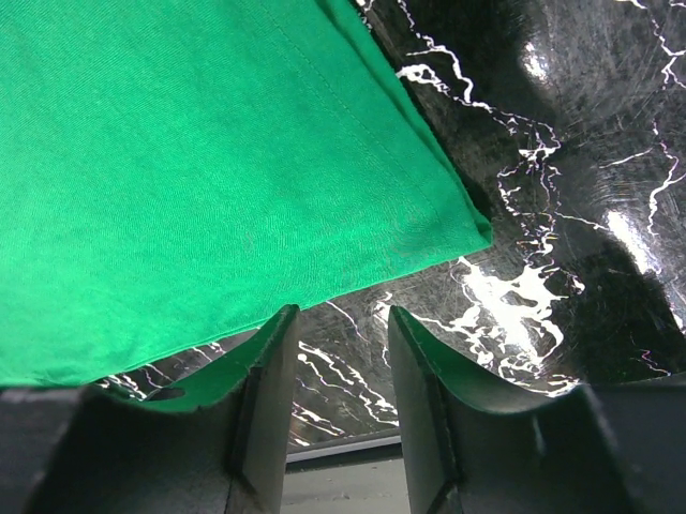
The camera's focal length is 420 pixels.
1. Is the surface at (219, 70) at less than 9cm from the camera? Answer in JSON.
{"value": false}
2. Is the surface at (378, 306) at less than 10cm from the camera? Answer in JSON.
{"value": false}
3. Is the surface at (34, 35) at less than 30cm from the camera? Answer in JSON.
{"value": true}
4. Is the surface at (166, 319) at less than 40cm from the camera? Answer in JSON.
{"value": true}
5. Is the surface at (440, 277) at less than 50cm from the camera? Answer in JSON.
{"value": true}
